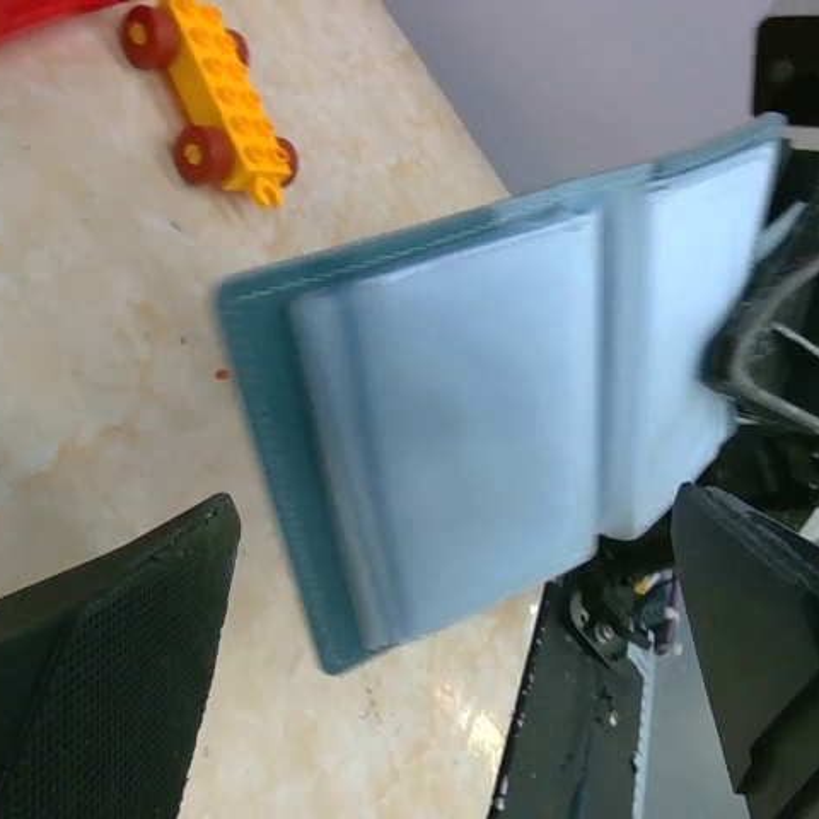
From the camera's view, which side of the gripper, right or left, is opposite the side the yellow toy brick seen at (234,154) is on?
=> Right.
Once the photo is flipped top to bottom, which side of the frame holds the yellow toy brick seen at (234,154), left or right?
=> Left.
